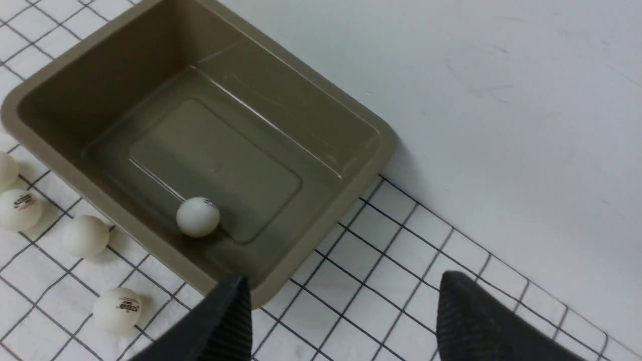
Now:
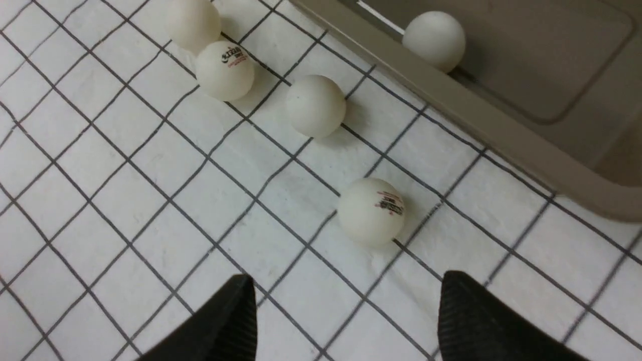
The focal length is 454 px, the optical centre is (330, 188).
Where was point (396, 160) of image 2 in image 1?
[144, 271]
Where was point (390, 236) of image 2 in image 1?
[131, 325]
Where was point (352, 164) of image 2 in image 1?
[112, 275]
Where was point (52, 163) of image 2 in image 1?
out of view
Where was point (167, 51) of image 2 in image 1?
out of view
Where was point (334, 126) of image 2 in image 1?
[100, 249]
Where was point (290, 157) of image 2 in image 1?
[65, 272]
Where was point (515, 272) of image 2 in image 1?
hidden
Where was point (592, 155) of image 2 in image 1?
[264, 265]
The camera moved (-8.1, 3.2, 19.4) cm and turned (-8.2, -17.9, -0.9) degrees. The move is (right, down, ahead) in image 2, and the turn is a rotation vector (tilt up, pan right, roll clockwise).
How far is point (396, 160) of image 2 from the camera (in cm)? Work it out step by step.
Match in image 1: (144, 271)
Lens distortion: small
With the camera's turn undone = (144, 271) rotated by (8.2, 17.9, 0.9) degrees = (296, 200)
Disparity in x = 296 − 396 = -100 px
Pixels from centre = 296 − 330 = -34 px
Depth = (focal length × move right − pixels from centre × move ahead) / disparity = (454 × (-8.1) − (-34) × 19.4) / (-100) = (-3677.4 − (-659.6)) / (-100) = -3017.8 / (-100) = 30.2 cm
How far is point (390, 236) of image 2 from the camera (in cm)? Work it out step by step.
Match in image 1: (131, 325)
Lens distortion: small
With the camera's turn undone = (131, 325) rotated by (8.2, 17.9, 0.9) degrees = (286, 247)
Disparity in x = 286 − 390 = -104 px
Pixels from centre = 286 − 330 = -44 px
Depth = (focal length × move right − pixels from centre × move ahead) / disparity = (454 × (-8.1) − (-44) × 19.4) / (-104) = (-3677.4 − (-853.6)) / (-104) = -2823.8 / (-104) = 27.2 cm
